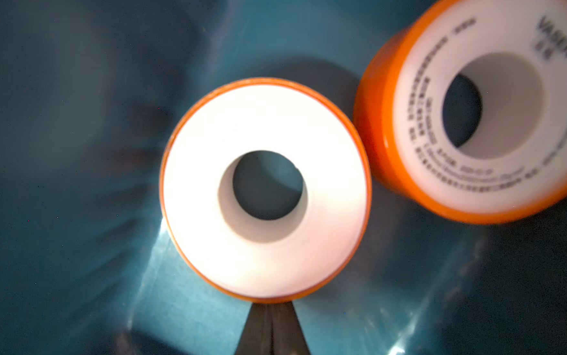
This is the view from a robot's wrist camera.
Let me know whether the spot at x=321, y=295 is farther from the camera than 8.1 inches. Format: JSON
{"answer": false}
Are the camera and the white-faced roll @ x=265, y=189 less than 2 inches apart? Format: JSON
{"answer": false}
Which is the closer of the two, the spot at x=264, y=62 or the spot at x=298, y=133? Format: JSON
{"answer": "spot at x=298, y=133"}
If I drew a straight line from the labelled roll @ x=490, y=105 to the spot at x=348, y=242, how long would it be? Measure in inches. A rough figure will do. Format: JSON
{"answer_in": 3}
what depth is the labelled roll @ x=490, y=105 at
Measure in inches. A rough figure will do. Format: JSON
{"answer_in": 4}
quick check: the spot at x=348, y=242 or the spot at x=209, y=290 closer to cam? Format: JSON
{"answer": "spot at x=348, y=242"}
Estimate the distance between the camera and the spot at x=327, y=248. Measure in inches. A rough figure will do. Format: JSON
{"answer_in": 3}
